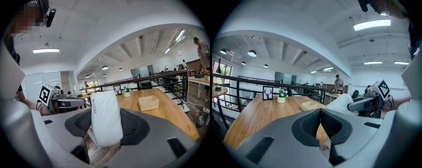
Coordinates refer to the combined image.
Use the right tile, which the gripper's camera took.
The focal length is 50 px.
closest to lens, point (x=313, y=66) or point (x=300, y=54):
Point (x=300, y=54).
depth offset point (x=327, y=87) relative to the pack @ (x=342, y=103):
5.6 m.
the pack @ (x=342, y=103) → point (x=313, y=66) length:
6.1 m.
